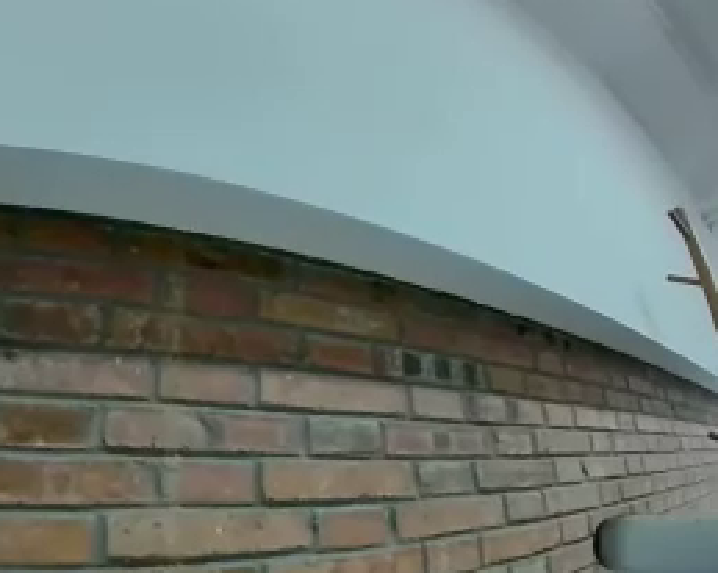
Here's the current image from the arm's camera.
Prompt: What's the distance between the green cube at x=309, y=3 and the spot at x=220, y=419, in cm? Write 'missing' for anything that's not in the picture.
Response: missing

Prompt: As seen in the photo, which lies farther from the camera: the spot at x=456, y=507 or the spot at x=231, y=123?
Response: The spot at x=456, y=507

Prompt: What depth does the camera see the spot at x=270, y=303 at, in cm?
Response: Around 54.9 cm

